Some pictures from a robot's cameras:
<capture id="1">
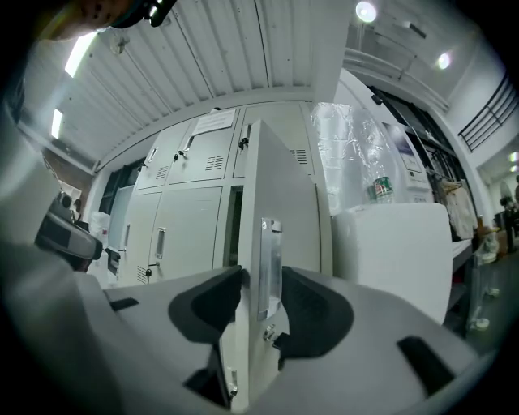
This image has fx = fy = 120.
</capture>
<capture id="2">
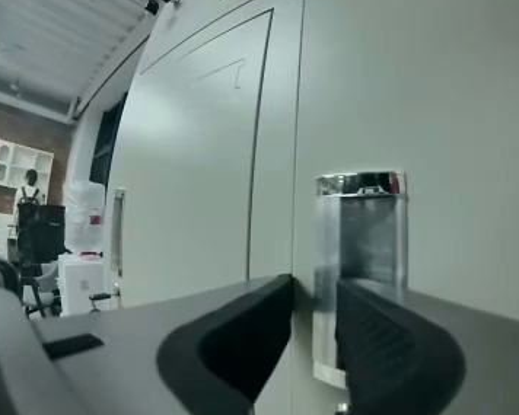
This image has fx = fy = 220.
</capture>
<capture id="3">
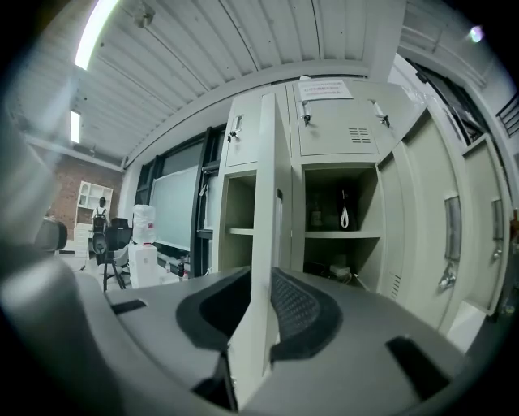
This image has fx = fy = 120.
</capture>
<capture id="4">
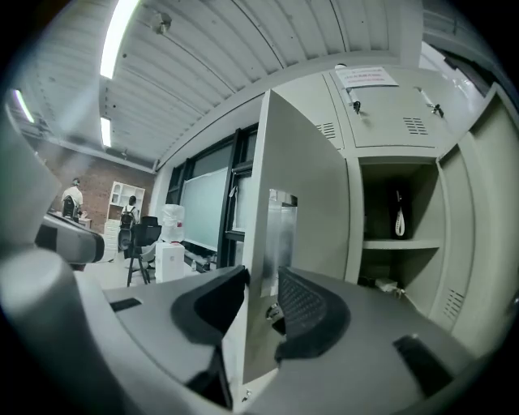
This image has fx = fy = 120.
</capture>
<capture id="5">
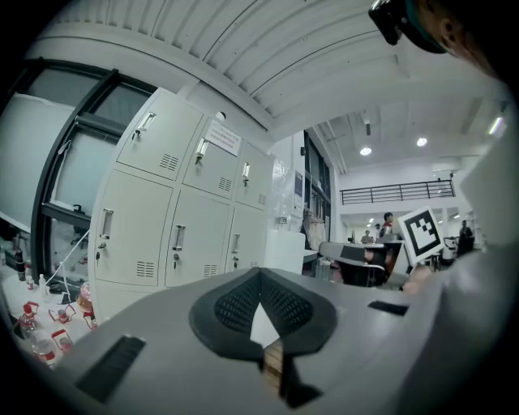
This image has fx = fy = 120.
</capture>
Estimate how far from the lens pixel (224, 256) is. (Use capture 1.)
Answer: About 32.1 centimetres.
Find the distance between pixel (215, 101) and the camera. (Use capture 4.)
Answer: Somewhere near 144.2 centimetres.
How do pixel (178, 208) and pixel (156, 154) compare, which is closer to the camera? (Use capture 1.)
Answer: The closer one is pixel (178, 208).
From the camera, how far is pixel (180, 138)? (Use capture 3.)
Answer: Its depth is about 181.7 centimetres.
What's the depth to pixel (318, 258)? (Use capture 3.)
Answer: 65.3 centimetres or so.
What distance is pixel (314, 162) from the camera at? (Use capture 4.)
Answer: Roughly 15.5 centimetres.
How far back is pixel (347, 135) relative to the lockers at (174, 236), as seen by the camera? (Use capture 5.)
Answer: Roughly 351.2 centimetres.
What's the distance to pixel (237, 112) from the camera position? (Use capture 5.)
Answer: Depth: 130.7 centimetres.
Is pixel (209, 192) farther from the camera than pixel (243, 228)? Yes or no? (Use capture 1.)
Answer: Yes
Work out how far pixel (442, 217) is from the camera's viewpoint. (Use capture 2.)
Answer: It's roughly 7.1 centimetres from the lens.
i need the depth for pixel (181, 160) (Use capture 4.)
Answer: About 272.9 centimetres.
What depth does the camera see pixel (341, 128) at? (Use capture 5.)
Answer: It's about 377.9 centimetres away.
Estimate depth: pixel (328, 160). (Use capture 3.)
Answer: Roughly 33.6 centimetres from the viewpoint.
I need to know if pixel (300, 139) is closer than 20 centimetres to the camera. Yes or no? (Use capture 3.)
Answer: No
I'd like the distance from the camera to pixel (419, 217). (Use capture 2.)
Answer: It's about 7.7 centimetres away.
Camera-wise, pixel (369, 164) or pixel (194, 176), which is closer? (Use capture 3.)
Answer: Pixel (369, 164) is closer.
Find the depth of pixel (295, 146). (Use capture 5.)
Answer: It's roughly 229.6 centimetres from the lens.
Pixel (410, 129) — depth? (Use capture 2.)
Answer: 7.9 centimetres or so.
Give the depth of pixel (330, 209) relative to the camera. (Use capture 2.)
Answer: Somewhere near 10.2 centimetres.
